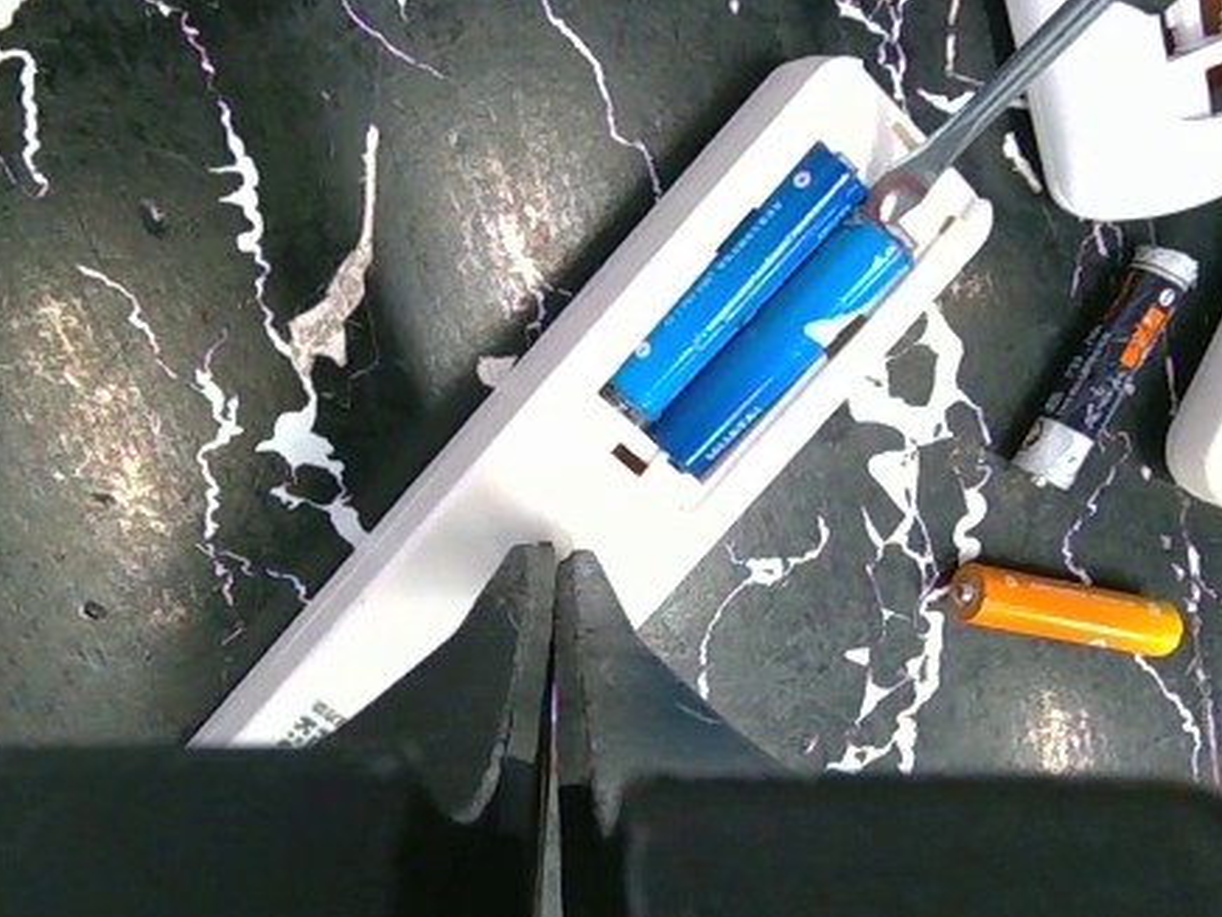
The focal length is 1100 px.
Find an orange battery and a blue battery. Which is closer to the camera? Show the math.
Orange battery: at (1004, 601), depth ≈ 18.5 cm
Blue battery: at (774, 239), depth ≈ 14.6 cm
Depths: 14.6 < 18.5
Answer: blue battery
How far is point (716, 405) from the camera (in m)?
0.152
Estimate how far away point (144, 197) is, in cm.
14.9
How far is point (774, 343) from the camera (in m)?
0.150
